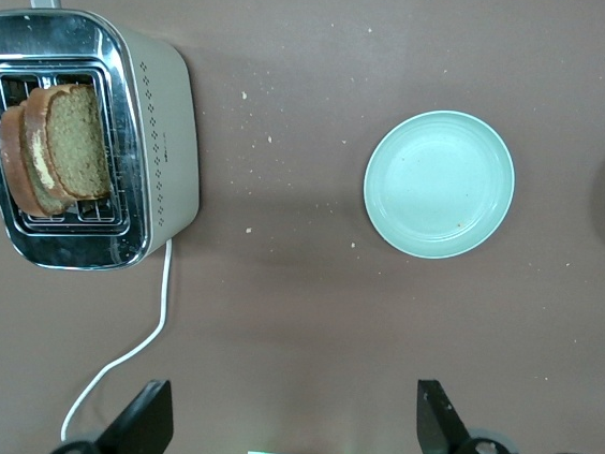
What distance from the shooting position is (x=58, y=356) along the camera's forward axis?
27.23 inches

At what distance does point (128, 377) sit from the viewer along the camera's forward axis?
692 mm

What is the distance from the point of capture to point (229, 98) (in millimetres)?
559

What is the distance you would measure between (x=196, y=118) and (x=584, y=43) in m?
0.51

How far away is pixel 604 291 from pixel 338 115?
46.7 cm

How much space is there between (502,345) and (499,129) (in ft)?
1.07

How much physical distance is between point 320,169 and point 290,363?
1.023ft

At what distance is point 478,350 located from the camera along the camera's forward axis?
628mm

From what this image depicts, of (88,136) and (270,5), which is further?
(270,5)

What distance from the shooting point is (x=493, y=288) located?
0.60m

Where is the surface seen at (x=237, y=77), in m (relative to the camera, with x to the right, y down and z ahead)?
(-0.085, -0.196, 0.551)

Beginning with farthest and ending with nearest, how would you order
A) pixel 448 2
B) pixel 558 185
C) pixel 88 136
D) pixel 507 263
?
pixel 507 263 > pixel 558 185 > pixel 448 2 > pixel 88 136

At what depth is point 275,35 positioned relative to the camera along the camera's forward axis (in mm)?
533

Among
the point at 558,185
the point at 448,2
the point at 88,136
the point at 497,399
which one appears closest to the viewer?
the point at 88,136

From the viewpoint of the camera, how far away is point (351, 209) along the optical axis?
1.920 feet

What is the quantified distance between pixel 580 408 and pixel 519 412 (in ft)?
0.32

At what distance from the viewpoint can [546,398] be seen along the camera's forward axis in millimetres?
641

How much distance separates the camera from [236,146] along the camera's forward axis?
575mm

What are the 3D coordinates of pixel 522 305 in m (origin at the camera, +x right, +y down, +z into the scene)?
(0.329, 0.117, 0.602)

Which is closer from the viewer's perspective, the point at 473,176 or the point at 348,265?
the point at 473,176

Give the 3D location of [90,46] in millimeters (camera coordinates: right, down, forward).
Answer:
(-189, -161, 379)

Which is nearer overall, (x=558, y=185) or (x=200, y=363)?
(x=558, y=185)

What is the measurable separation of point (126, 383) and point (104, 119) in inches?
18.81
